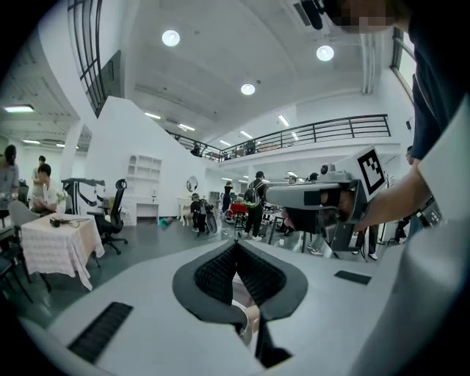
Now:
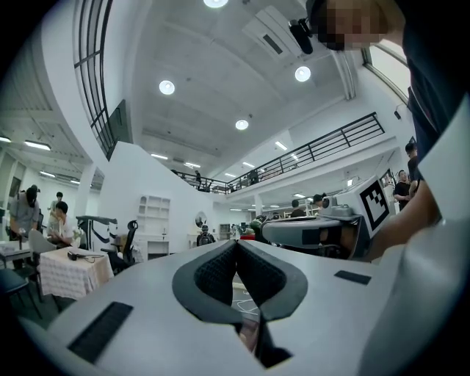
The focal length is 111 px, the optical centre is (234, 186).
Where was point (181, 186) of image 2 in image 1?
[174, 147]
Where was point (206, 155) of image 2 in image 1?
[203, 118]
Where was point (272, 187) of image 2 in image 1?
[267, 160]
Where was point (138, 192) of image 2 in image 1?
[128, 151]
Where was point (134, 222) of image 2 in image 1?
[123, 181]
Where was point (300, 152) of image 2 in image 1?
[303, 130]
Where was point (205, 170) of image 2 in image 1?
[199, 134]
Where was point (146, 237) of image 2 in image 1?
[135, 199]
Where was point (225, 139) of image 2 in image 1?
[226, 103]
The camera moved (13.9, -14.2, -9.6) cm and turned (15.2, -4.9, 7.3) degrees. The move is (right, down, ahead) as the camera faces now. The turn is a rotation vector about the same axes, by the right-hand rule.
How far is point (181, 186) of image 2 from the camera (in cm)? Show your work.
In image 1: (174, 147)
Lens distortion: too large to triangulate
Depth by eye ≈ 458.3 cm
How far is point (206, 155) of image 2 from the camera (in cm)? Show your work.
In image 1: (203, 118)
Lens distortion: too large to triangulate
Depth by eye ≈ 928.1 cm
